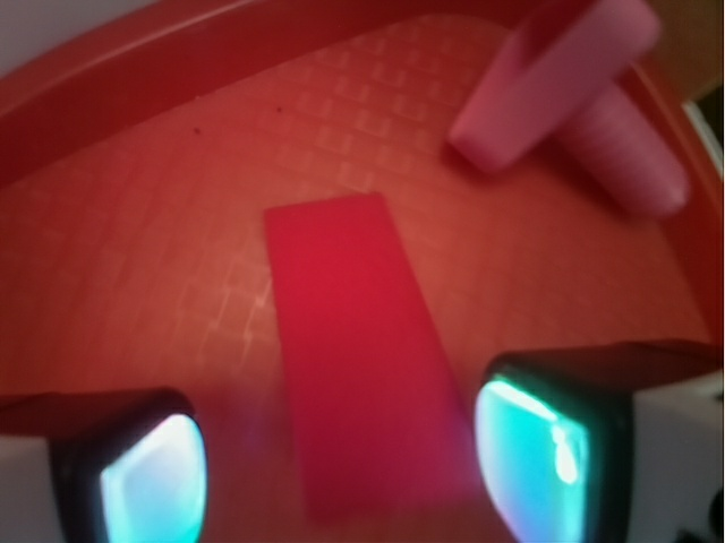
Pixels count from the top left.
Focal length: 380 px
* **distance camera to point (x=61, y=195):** 101 mm.
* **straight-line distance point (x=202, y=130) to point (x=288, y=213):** 37 mm.
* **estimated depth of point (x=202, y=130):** 108 mm.
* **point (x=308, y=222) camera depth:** 105 mm.
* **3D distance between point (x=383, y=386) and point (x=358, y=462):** 20 mm.
